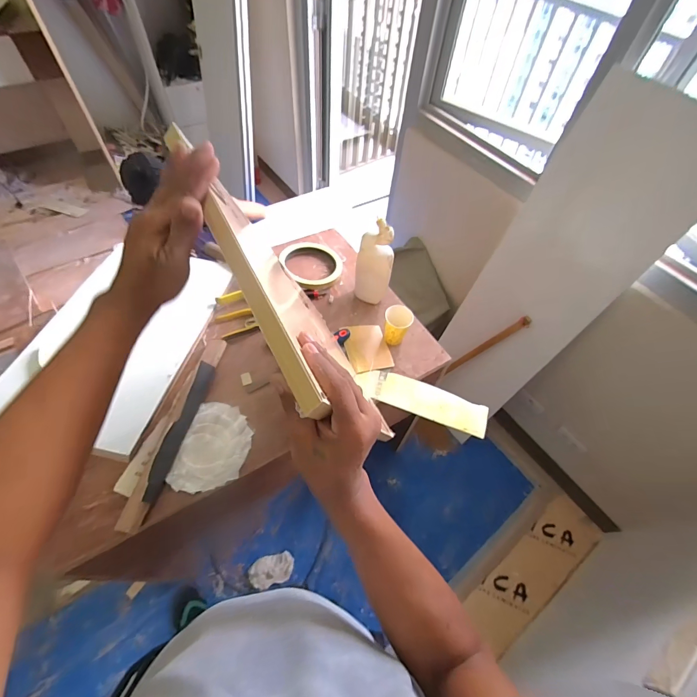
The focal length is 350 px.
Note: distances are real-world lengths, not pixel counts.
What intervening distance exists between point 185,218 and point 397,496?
1.373 metres

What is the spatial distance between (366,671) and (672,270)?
107.6 centimetres

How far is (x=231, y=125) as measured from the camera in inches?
77.85

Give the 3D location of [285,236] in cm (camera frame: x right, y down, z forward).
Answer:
(-30.4, -54.2, 170.7)

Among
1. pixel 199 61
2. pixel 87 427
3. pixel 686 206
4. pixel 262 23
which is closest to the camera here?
pixel 87 427

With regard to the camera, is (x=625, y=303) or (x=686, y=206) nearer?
(x=686, y=206)

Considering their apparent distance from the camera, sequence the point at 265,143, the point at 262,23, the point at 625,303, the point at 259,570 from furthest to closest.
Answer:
1. the point at 265,143
2. the point at 262,23
3. the point at 259,570
4. the point at 625,303

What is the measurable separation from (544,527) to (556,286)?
939mm

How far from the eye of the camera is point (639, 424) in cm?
104.6

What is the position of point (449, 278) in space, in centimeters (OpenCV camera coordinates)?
(47.2, -32.5, 164.1)

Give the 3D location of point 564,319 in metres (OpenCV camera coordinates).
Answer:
(0.699, -0.092, 1.141)

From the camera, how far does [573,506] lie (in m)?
1.386

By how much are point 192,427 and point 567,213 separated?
1193 mm

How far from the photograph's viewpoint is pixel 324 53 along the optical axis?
5.702ft

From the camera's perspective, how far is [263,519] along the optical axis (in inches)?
52.54

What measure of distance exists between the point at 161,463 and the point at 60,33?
2.396m

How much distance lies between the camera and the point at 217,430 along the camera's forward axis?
76.6 cm

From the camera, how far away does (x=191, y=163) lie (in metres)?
0.343

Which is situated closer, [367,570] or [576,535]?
[367,570]

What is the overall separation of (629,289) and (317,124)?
1790mm

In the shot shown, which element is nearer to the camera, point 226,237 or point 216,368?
point 226,237

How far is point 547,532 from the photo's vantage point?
136.8 cm

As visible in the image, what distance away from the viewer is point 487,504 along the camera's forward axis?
142.8 cm
